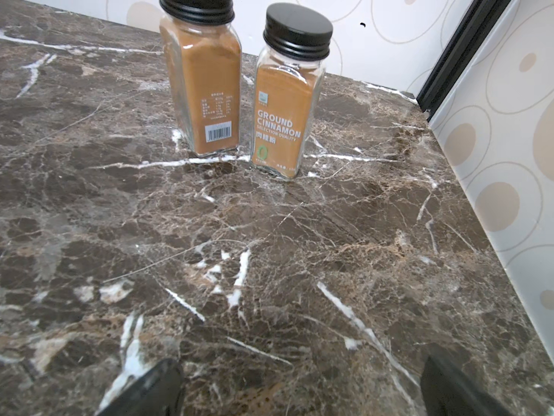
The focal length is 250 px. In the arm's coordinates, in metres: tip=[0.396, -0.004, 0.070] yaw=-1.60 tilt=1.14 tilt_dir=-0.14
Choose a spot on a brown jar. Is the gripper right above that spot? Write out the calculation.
Brown jar: pixel (297, 32)
Going straight down, the gripper lands at: (279, 392)
Offset right in the image ≈ -0.017 m (as if seen from straight overhead; perspective puts the point's pixel right of the landing spot)
Offset up in the image ≈ 0.151 m
Image right, in the arm's axes = (cos(yaw), sin(yaw)) = (cos(-1.60), sin(-1.60)) = (-0.029, -1.000)
Image up, in the arm's axes = (-sin(yaw), cos(yaw)) = (1.000, -0.029)
Move = offset right × image right + offset up × image up = -0.017 × (-0.029, -1.000) + 0.151 × (1.000, -0.029) = (0.151, 0.013) m
Target = tip + move = (0.396, -0.004) + (0.151, 0.013) = (0.547, 0.009) m
Distance to move = √(0.151² + 0.013²) = 0.152 m
Lined up (within 0.02 m)? 0.152 ≥ 0.02, so no
